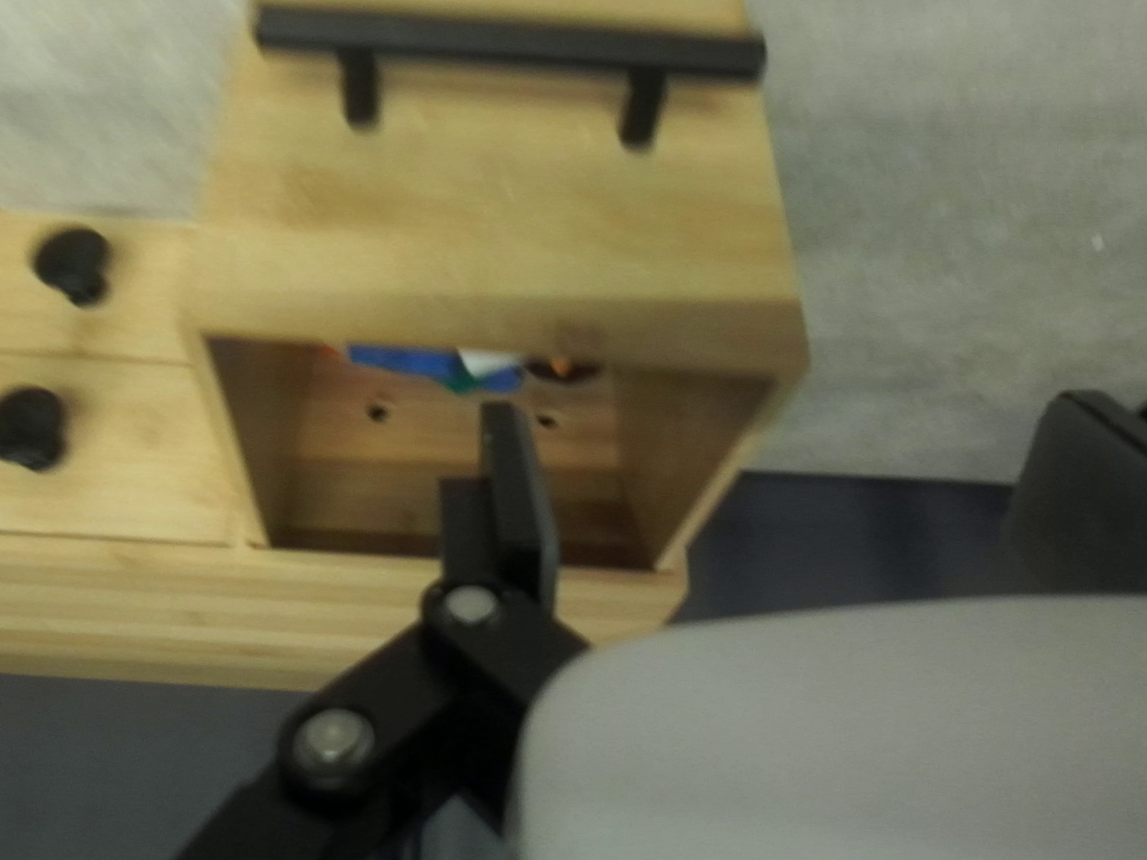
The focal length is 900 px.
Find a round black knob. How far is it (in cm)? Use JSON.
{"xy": [71, 256], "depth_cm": 36.1}
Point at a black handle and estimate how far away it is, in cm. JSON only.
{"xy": [21, 424], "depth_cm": 32.6}
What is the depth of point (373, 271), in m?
0.230
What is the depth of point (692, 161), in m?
0.248
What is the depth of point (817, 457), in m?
0.599
